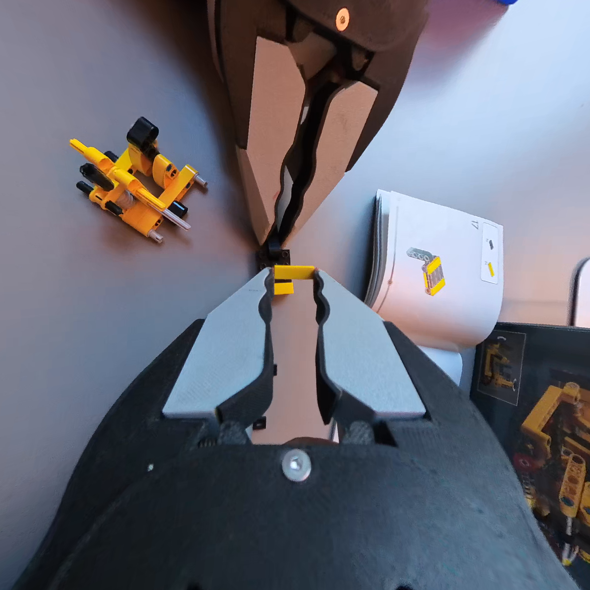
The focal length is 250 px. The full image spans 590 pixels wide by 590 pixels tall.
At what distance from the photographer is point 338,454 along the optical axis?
0.051 m

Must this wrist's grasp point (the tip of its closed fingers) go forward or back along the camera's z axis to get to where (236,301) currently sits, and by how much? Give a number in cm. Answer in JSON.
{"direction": "back", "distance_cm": 4.8}

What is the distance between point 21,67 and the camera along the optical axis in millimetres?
151

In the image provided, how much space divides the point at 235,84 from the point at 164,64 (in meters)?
0.113

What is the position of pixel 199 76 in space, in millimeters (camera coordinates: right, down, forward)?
(-67, -153, 173)

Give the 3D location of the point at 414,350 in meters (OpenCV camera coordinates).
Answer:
(0.040, 0.019, 0.082)

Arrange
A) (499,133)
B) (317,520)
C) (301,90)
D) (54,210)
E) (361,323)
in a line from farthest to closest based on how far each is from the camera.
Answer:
(499,133), (54,210), (301,90), (361,323), (317,520)

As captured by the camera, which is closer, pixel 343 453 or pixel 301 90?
pixel 343 453

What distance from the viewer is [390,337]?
0.286 ft

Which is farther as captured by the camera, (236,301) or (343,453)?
(236,301)

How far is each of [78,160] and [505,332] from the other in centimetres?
32.8

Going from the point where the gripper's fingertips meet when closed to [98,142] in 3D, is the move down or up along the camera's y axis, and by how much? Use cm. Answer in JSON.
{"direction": "up", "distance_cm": 8.4}

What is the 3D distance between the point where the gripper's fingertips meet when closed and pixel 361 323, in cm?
6.9

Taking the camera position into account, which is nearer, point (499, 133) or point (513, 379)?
point (513, 379)

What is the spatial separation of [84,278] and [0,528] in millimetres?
154

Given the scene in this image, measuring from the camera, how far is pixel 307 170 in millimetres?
146

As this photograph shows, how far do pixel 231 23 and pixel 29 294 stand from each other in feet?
0.592

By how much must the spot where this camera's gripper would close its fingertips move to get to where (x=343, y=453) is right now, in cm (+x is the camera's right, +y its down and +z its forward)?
(1.0, 4.7, -10.1)

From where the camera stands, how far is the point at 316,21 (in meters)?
0.098

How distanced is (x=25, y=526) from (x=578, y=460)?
32.5cm

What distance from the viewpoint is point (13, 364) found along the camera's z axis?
148 millimetres

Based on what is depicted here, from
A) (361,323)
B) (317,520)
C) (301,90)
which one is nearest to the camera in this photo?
(317,520)

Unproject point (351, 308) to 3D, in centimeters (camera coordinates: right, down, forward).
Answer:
(2.3, 0.6, 10.2)

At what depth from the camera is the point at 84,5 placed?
159 mm

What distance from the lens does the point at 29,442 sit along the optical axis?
0.149m

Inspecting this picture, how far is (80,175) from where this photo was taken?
15.7 cm

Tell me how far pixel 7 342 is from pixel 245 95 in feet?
0.635
